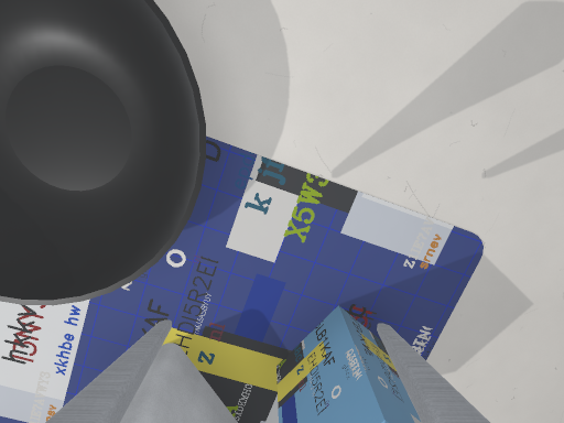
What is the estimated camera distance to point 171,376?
207 millimetres

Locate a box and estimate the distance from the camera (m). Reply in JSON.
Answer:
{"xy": [342, 378], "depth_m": 0.177}

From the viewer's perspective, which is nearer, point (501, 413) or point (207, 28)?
point (207, 28)

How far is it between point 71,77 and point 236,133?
0.095 meters

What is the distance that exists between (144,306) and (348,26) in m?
0.216

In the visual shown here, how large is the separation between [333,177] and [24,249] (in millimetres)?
183

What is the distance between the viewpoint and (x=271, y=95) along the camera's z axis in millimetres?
194

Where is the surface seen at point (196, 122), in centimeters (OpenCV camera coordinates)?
(-4.0, -4.2, 15.6)

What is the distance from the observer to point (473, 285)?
23.1 cm

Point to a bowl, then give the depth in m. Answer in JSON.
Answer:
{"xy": [93, 145], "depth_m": 0.193}

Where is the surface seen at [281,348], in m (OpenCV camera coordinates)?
(0.000, 0.098, 0.236)

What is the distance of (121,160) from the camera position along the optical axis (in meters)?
0.195

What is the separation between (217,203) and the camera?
20.8 cm

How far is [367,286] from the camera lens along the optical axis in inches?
8.94

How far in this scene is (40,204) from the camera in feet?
0.648

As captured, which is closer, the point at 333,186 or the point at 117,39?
the point at 117,39

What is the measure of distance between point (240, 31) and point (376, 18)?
0.252ft

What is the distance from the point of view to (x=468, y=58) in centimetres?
19.4

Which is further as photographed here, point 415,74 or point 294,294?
point 294,294
